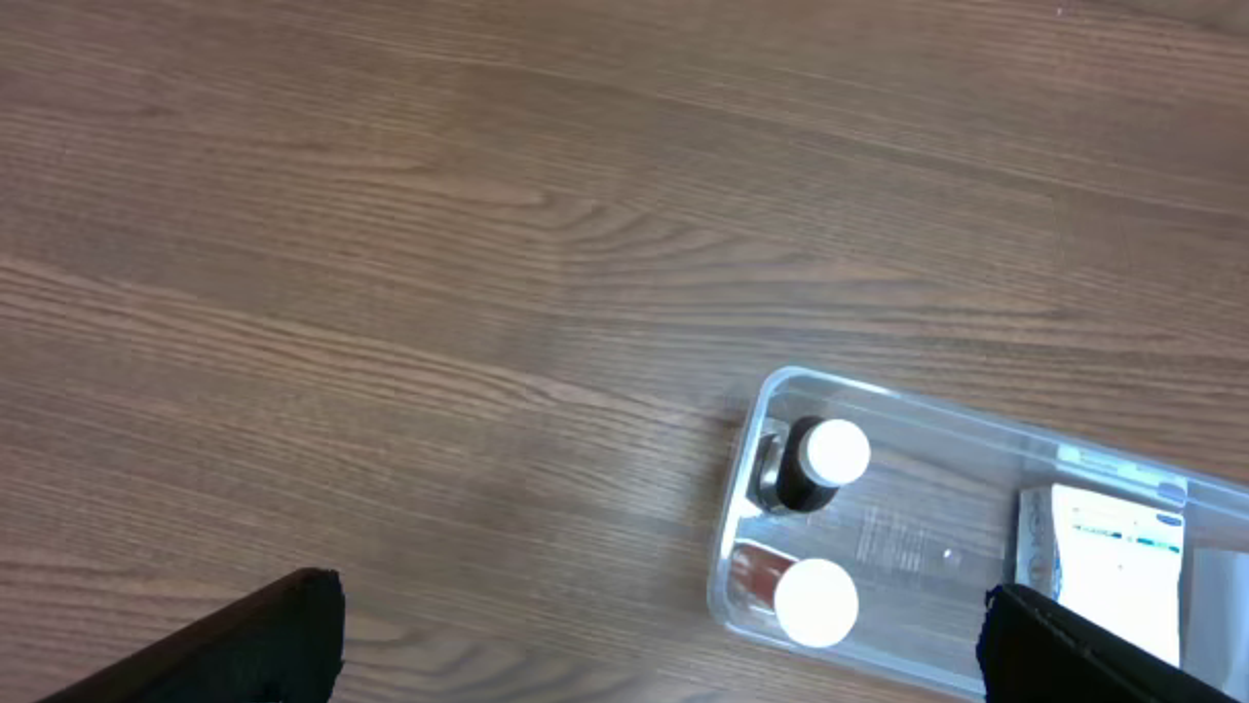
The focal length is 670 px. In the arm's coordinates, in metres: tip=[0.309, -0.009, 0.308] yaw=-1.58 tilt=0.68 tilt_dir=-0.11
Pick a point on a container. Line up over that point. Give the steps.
Container: pixel (915, 527)
Where the gripper would land: (611, 539)
Offset right in the picture ~ 0.190 m
Offset up in the picture ~ 0.010 m
Picture right, in the arm's axes = (cos(yaw), sin(yaw)) = (cos(-1.58), sin(-1.58)) = (-0.009, -1.000)
Picture up, in the arm's axes = (-sin(yaw), cos(yaw)) = (1.000, -0.009)
Move = offset right * picture right + offset up * picture up = 0.190 * (-0.009, -1.000) + 0.010 * (1.000, -0.009) = (0.008, -0.190) m
Target = tip + move = (0.309, -0.009) + (0.008, -0.190) = (0.317, -0.199) m
Length of the move = sqrt(0.008**2 + (-0.190)**2) = 0.190 m
Lined up before the move (within 0.02 m)? 0.190 >= 0.02, so no
